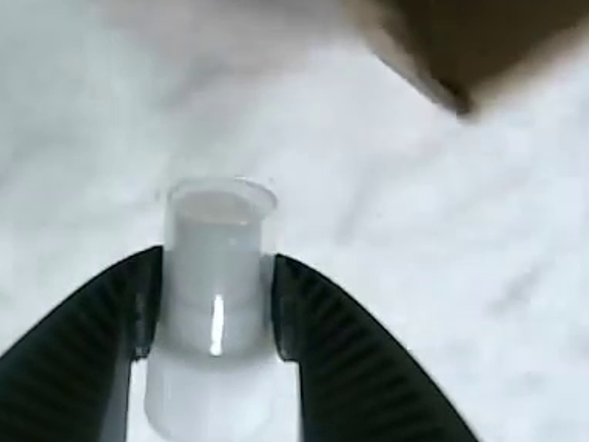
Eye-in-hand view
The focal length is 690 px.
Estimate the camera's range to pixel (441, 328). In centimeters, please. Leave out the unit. 18.8
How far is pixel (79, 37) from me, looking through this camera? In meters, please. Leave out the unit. 0.151
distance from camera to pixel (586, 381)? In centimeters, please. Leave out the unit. 19.9
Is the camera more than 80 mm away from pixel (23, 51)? Yes.
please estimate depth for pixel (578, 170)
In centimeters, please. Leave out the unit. 17.5
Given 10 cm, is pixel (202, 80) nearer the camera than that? No.
